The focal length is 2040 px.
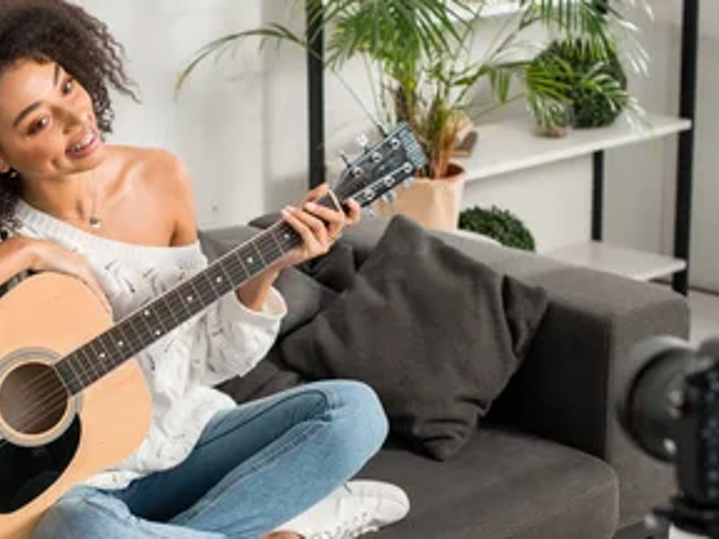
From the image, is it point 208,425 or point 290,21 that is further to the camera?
point 290,21

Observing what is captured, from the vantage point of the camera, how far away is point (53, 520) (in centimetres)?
253

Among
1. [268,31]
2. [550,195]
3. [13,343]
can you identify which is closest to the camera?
[13,343]

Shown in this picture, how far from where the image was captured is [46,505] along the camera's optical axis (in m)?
2.56

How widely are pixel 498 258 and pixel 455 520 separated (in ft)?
1.97

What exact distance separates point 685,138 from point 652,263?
11.9 inches

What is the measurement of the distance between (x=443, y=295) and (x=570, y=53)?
1.34 m

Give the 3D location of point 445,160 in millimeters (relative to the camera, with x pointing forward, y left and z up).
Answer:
(4047, -170, 215)

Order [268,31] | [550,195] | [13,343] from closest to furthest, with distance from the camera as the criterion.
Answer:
[13,343] → [268,31] → [550,195]

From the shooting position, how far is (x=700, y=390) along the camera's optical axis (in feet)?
4.73

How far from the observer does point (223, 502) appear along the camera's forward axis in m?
2.65

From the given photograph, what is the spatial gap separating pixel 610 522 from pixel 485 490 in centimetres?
27

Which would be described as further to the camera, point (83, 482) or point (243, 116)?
point (243, 116)

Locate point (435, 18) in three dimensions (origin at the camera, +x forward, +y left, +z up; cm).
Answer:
(413, -15, 51)

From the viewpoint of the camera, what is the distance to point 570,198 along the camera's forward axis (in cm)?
489

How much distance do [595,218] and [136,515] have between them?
7.94 ft

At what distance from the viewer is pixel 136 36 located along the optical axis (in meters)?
3.80

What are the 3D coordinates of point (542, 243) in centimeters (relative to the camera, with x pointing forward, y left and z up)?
(483, -43, 6)

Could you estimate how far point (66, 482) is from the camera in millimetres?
2568

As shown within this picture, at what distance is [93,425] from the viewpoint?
256cm

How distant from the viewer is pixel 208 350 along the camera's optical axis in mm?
2747

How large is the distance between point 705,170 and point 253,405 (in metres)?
2.49

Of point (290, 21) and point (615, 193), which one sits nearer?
point (290, 21)
